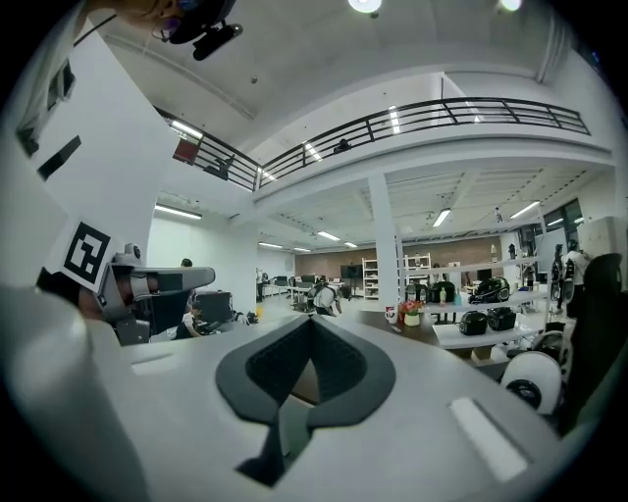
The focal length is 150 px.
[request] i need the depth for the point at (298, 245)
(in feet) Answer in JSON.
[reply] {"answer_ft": 18.3}
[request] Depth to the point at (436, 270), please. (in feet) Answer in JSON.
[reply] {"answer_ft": 4.1}
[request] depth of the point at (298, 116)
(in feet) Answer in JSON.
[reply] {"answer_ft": 8.7}
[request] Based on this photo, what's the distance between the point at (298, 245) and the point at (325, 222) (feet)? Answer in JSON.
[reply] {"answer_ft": 6.2}
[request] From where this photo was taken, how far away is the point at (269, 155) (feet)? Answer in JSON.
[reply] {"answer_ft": 14.0}
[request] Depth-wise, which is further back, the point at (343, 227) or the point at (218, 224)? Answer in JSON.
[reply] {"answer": "point at (343, 227)"}
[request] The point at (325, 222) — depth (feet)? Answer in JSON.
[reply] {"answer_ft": 13.3}
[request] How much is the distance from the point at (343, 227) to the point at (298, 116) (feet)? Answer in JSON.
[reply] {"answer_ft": 10.8}
